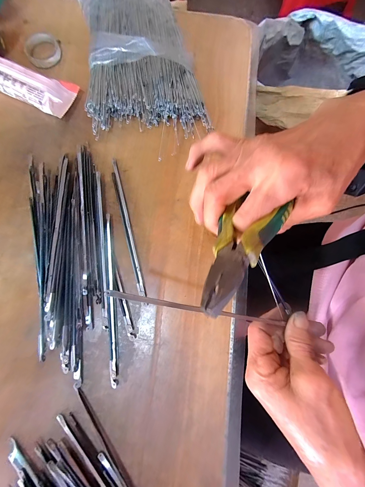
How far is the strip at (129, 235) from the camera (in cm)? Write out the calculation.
Endpoints: (112, 161), (143, 296)
Actual span ~ 17.0 cm
Span in pixels = sqrt((143 - 112)**2 + (296 - 161)**2) = 139 px
Focal length ~ 210 px
Depth = focal length * actual span / span in pixels = 210 * 17.0 / 139 = 25.7 cm
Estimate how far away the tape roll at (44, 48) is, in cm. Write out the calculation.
Endpoints: (24, 50), (62, 50)
Actual span ~ 5.3 cm
Span in pixels = 62 - 24 = 38 px
Depth = focal length * actual span / span in pixels = 210 * 5.3 / 38 = 29.3 cm
